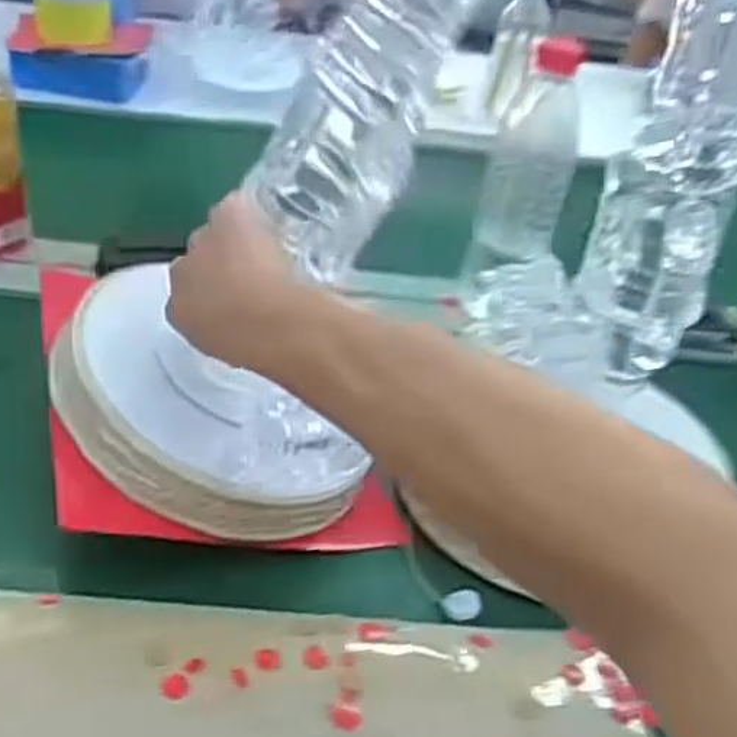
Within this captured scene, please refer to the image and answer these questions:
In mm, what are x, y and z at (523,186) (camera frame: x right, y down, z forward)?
(124, -146, 786)

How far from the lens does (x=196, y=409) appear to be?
564 mm

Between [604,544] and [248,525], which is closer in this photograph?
[604,544]

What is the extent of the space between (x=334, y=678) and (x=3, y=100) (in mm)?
498

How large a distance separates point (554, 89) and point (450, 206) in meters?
0.201

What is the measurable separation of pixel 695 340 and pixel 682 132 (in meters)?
0.380

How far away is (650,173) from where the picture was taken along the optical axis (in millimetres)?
513

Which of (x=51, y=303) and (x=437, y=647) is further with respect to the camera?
(x=51, y=303)

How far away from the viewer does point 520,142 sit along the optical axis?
2.505 ft

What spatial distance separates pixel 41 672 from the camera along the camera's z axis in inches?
19.41

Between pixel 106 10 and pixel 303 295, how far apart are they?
80.3cm

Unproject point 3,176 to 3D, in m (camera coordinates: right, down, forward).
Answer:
(-0.288, -0.152, 0.749)

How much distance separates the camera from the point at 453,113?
1260mm

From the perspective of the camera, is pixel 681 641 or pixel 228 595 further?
pixel 228 595

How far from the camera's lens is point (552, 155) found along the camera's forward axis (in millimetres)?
770

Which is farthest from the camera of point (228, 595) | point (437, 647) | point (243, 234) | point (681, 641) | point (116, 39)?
point (116, 39)

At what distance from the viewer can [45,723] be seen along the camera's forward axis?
0.472m

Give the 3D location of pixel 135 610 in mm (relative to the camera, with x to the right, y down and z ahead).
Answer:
(-128, 133, 531)

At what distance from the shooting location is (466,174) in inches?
34.66

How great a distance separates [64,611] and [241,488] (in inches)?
4.58

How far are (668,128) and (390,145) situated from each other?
14.4cm

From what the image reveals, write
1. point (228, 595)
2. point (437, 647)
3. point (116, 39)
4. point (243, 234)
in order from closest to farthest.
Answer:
1. point (243, 234)
2. point (437, 647)
3. point (228, 595)
4. point (116, 39)

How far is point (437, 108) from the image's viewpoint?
4.189 feet
